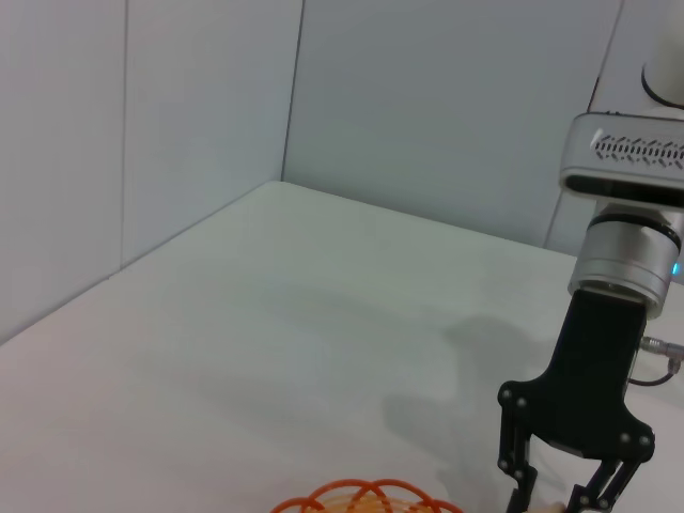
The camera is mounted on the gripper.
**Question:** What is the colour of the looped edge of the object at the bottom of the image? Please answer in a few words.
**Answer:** Orange

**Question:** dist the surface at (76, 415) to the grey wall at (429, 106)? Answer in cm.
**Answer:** Roughly 60.5 centimeters in a straight line.

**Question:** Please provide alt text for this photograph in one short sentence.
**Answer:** A robotic arm with a gripper extends over a pale work surface enclosed by plain panels.

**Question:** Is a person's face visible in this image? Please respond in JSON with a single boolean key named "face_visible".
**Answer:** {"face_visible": false}

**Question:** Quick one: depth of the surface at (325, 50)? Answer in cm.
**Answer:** Depth: 88.1 centimeters.

